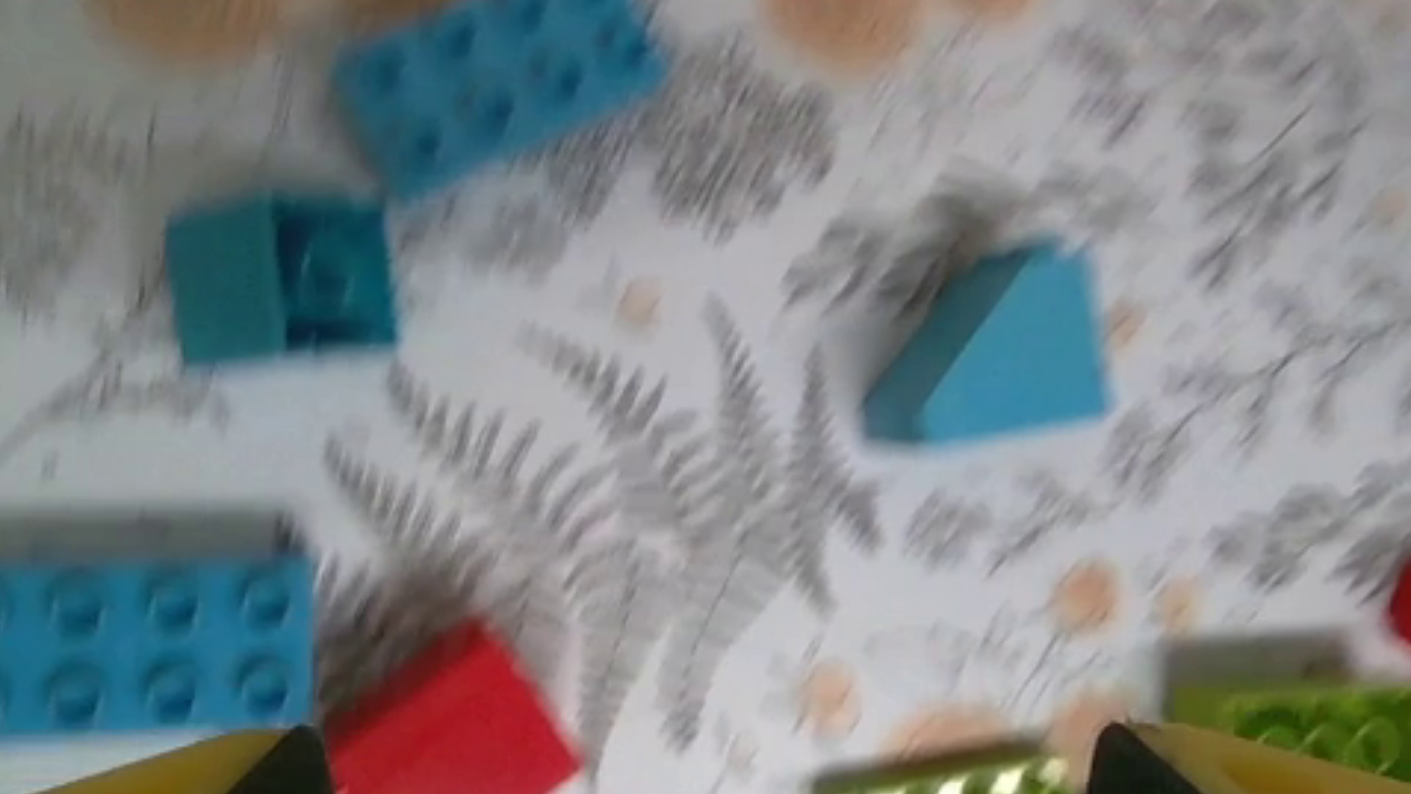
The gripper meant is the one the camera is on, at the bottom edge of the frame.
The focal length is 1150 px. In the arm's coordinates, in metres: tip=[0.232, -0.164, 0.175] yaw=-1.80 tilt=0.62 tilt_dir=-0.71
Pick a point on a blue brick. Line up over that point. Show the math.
Blue brick: at (51, 650)
Going straight down, the gripper lands at: (469, 590)
Offset right in the picture ≈ -0.077 m
Offset up in the picture ≈ -0.006 m
Picture right, in the arm's axes = (cos(yaw), sin(yaw)) = (cos(-1.80), sin(-1.80)) = (-0.227, -0.974)
Picture up, in the arm's axes = (-sin(yaw), cos(yaw)) = (0.974, -0.227)
Move = offset right × picture right + offset up × picture up = -0.077 × (-0.227, -0.974) + (-0.006) × (0.974, -0.227) = (0.012, 0.076) m
Goal = tip + move = (0.232, -0.164) + (0.012, 0.076) = (0.244, -0.088) m
Length of the move = √(0.012² + 0.076²) = 0.077 m
Lined up before moving (within 0.02 m)? 0.077 ≥ 0.02, so no
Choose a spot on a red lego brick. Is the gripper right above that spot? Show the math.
Red lego brick: at (453, 748)
Going straight down, the gripper lands at: (469, 590)
Offset right in the picture ≈ -0.006 m
Offset up in the picture ≈ -0.026 m
Picture right, in the arm's axes = (cos(yaw), sin(yaw)) = (cos(-1.80), sin(-1.80)) = (-0.227, -0.974)
Picture up, in the arm's axes = (-sin(yaw), cos(yaw)) = (0.974, -0.227)
Move = offset right × picture right + offset up × picture up = -0.006 × (-0.227, -0.974) + (-0.026) × (0.974, -0.227) = (-0.024, 0.012) m
Goal = tip + move = (0.232, -0.164) + (-0.024, 0.012) = (0.208, -0.152) m
Length of the move = √((-0.024)² + 0.012²) = 0.027 m
Lined up (within 0.02 m)? 0.027 ≥ 0.02, so no
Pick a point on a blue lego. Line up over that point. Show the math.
Blue lego: at (544, 54)
Going straight down, the gripper lands at: (469, 590)
Offset right in the picture ≈ 0.012 m
Offset up in the picture ≈ 0.110 m
Picture right, in the arm's axes = (cos(yaw), sin(yaw)) = (cos(-1.80), sin(-1.80)) = (-0.227, -0.974)
Picture up, in the arm's axes = (-sin(yaw), cos(yaw)) = (0.974, -0.227)
Move = offset right × picture right + offset up × picture up = 0.012 × (-0.227, -0.974) + 0.110 × (0.974, -0.227) = (0.104, -0.037) m
Goal = tip + move = (0.232, -0.164) + (0.104, -0.037) = (0.336, -0.201) m
Length of the move = √(0.104² + (-0.037)²) = 0.110 m
Lined up before moving (within 0.02 m)? 0.110 ≥ 0.02, so no
